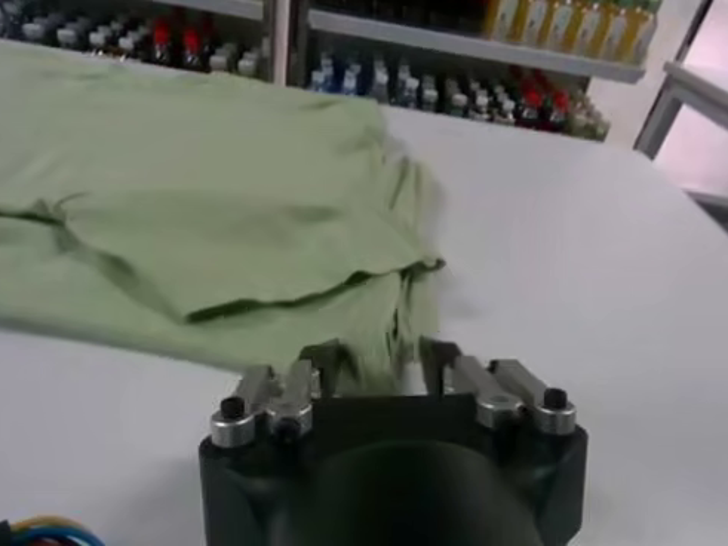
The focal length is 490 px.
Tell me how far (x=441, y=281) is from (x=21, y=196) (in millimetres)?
243

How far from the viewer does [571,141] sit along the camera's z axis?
51.8 centimetres

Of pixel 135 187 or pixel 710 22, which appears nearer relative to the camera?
pixel 135 187

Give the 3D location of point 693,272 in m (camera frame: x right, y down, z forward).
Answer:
(0.238, -0.001, 0.339)

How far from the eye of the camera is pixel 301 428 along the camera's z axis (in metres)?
0.158

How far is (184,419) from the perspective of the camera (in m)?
0.193

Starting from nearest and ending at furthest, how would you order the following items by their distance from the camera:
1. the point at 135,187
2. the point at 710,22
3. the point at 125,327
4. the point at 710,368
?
the point at 125,327
the point at 710,368
the point at 135,187
the point at 710,22

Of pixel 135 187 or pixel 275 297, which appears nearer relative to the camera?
pixel 275 297

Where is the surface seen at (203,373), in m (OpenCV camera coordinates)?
(-0.067, 0.042, 0.212)

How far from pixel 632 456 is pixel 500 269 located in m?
0.133

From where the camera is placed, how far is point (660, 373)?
0.824 ft

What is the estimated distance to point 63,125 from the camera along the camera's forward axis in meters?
0.366

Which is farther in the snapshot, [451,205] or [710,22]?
[710,22]

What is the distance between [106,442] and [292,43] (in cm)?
117.3

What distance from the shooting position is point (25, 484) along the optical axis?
16.6 cm

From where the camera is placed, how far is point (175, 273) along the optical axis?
253 millimetres

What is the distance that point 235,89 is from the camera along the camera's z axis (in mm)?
475

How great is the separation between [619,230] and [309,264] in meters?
0.253

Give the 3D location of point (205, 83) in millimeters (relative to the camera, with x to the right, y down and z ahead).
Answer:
(-148, -177, 471)

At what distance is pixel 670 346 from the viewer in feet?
0.884

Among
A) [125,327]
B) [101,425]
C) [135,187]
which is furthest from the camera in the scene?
[135,187]

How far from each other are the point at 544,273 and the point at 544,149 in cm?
22.8

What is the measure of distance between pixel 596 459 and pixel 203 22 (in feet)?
4.896
